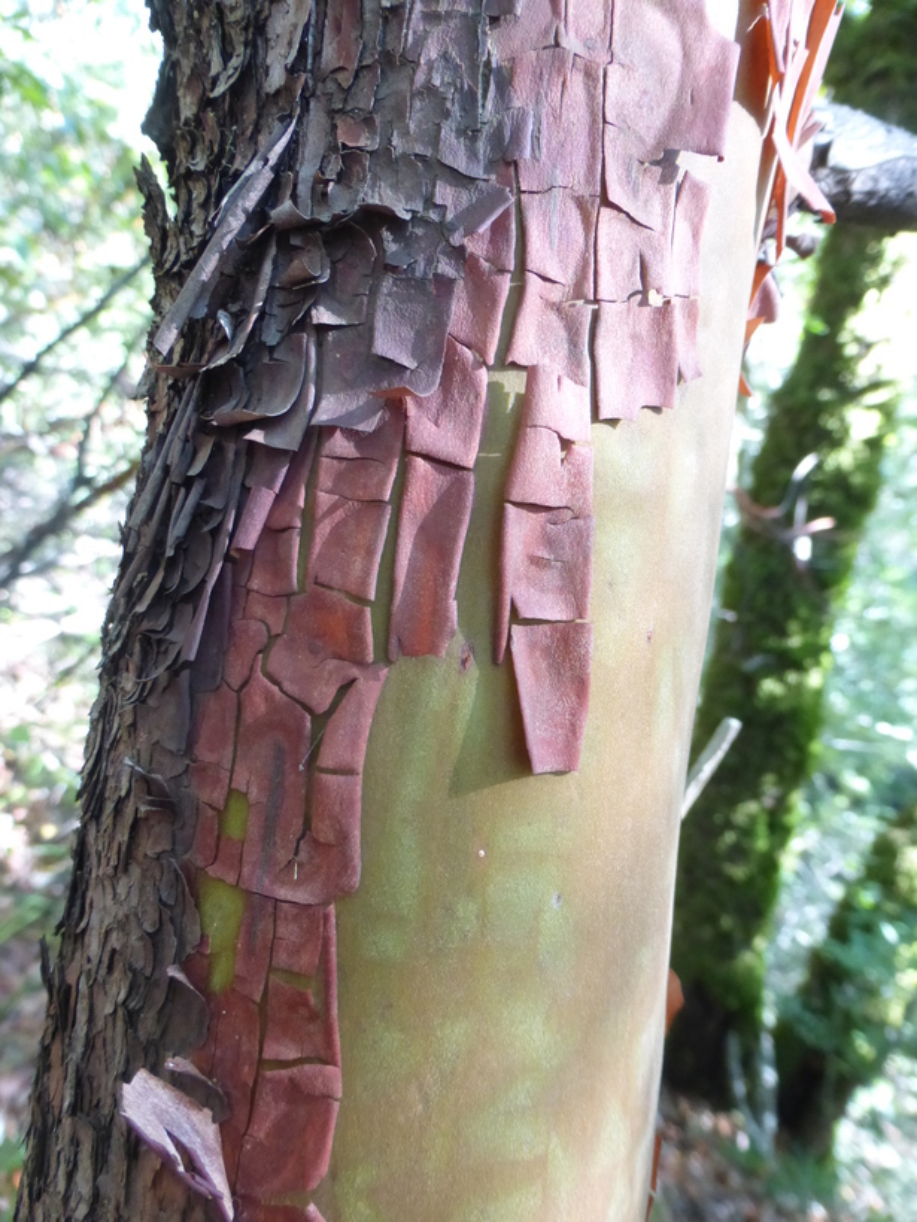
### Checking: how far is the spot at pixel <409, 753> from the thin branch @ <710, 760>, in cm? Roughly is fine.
31 centimetres or so.

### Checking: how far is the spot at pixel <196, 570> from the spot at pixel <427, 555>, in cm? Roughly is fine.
9 centimetres or so.

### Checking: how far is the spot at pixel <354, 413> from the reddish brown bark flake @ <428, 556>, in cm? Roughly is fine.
5 centimetres or so.

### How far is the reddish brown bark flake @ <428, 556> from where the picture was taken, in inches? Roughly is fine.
The reddish brown bark flake @ <428, 556> sits about 12 inches away.

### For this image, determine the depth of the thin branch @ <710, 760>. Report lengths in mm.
567 millimetres or so.

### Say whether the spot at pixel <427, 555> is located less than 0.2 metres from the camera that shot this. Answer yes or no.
no

